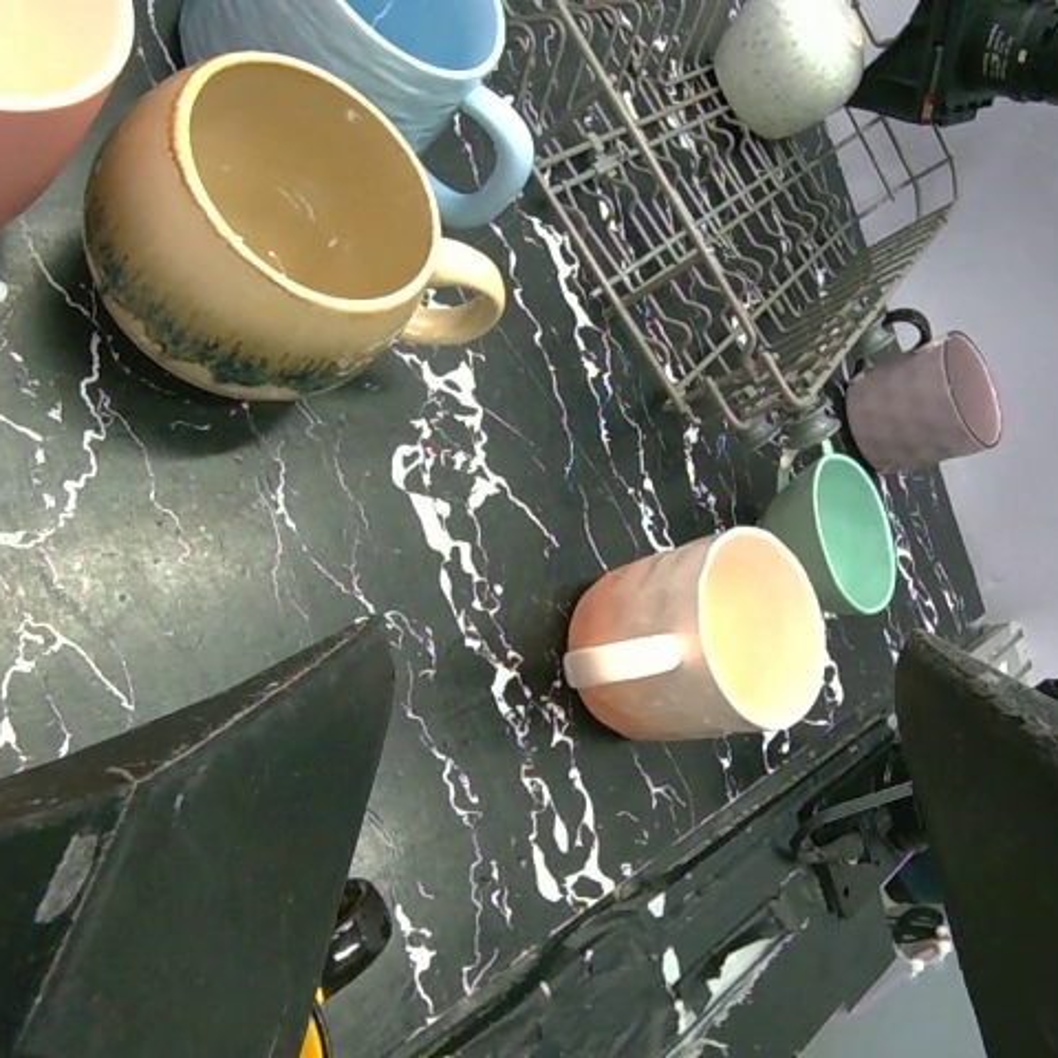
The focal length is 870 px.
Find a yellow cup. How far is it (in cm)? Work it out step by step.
Pixel: (320, 192)
Edge pixels: (135, 343), (408, 146)
Apparent size = √((408 − 135)² + (343 − 146)²) = 337 px
Real size ≈ 10.8 cm
Distance = focal length × real size ÷ apparent size = 870 × 10.8 ÷ 337 = 27.9 cm
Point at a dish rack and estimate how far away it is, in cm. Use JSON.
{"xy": [794, 281], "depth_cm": 63.8}
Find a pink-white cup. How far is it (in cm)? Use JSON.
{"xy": [40, 60], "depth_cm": 22.5}
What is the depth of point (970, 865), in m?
0.111
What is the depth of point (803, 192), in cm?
69.2
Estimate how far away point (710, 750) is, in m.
0.458
